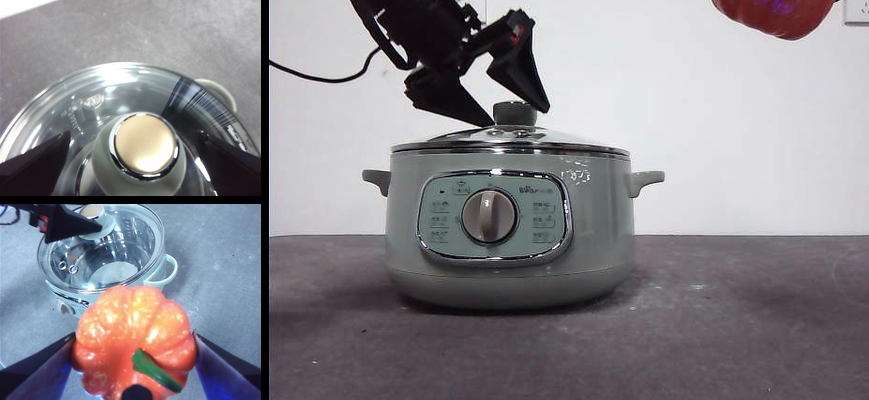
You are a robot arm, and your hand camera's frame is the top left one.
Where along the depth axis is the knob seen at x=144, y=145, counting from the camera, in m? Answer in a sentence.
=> From the lens, the knob seen at x=144, y=145 is about 0.12 m away.
